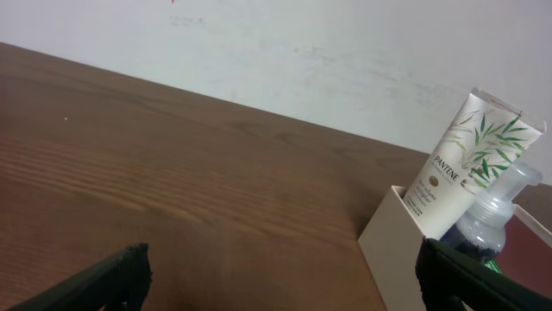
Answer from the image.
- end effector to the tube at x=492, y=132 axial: 0.14 m.
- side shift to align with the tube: Right 0.17 m.
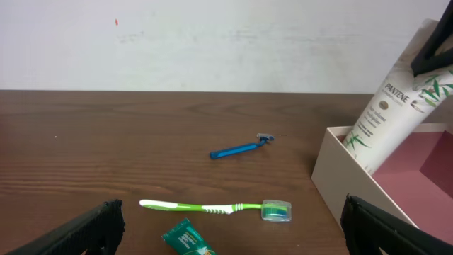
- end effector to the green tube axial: 0.10 m.
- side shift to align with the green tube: Left 0.05 m.
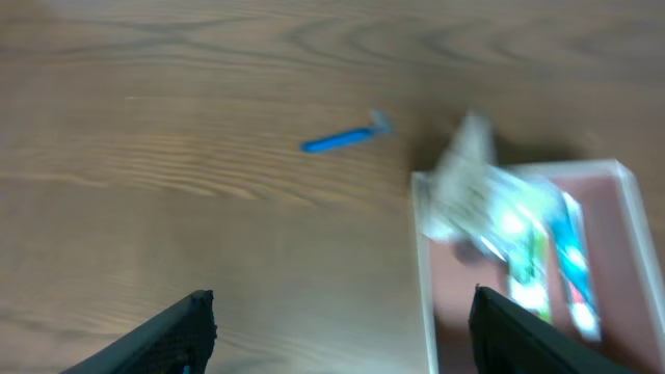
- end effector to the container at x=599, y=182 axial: 0.22 m.
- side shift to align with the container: Right 0.26 m.
